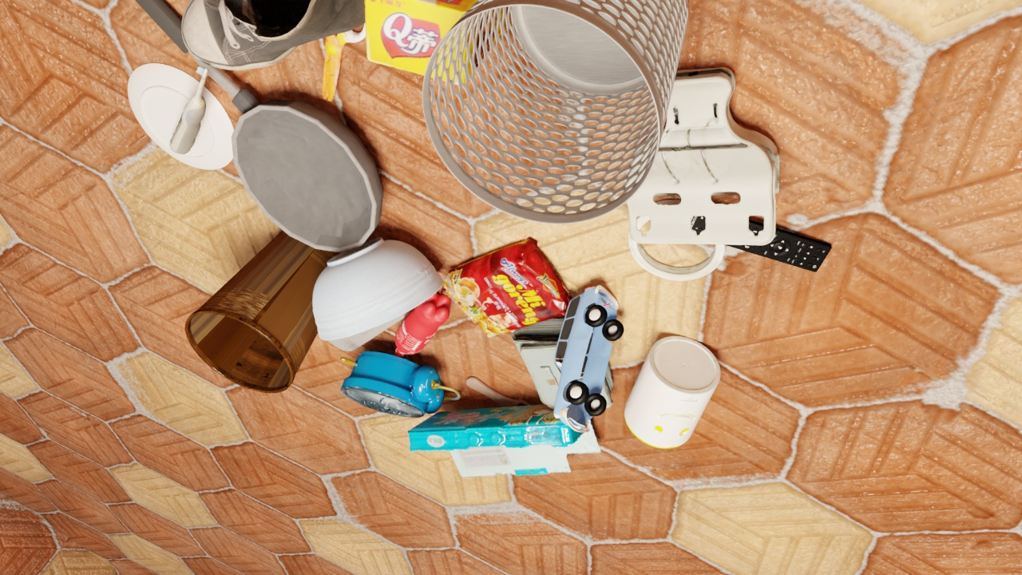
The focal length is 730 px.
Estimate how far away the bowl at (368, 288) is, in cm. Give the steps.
Edges: (318, 335), (430, 262)
Real size ≈ 14.9 cm
Size in the image = √((430 - 318)² + (335 - 262)²) = 134 px
Distance = focal length · real size / size in the image = 730 · 14.9 / 134 = 81.2 cm
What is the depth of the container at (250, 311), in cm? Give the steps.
Edges: (297, 241), (227, 378)
Real size ≈ 18.3 cm
Size in the image = √((297 - 227)² + (378 - 241)²) = 154 px
Distance = focal length · real size / size in the image = 730 · 18.3 / 154 = 86.7 cm
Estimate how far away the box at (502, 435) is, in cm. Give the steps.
Edges: (410, 446), (595, 437)
Real size ≈ 24.7 cm
Size in the image = √((595 - 410)² + (446 - 437)²) = 185 px
Distance = focal length · real size / size in the image = 730 · 24.7 / 185 = 97.5 cm
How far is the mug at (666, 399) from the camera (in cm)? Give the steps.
Edges: (696, 341), (645, 443)
Real size ≈ 12.9 cm
Size in the image = √((696 - 645)² + (443 - 341)²) = 114 px
Distance = focal length · real size / size in the image = 730 · 12.9 / 114 = 82.6 cm
